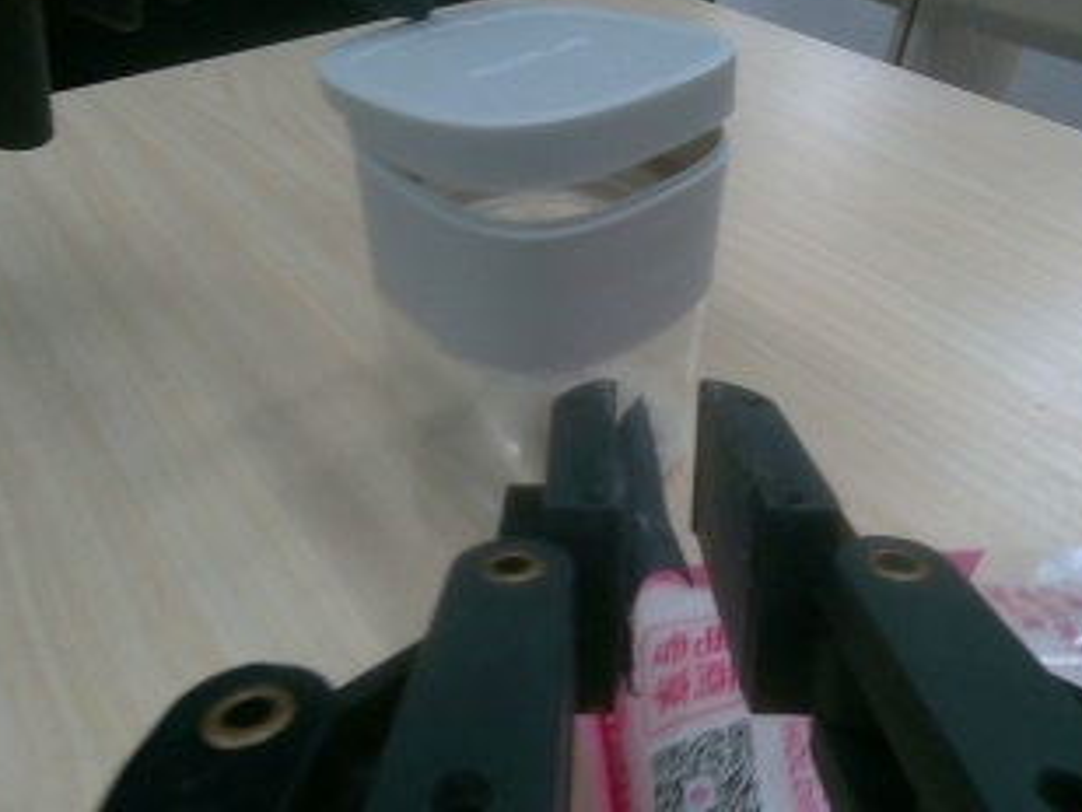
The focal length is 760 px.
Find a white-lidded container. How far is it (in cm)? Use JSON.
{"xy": [533, 113], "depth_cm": 14.9}
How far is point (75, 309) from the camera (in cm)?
28.5
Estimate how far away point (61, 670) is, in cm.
18.4
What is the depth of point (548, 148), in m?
0.149
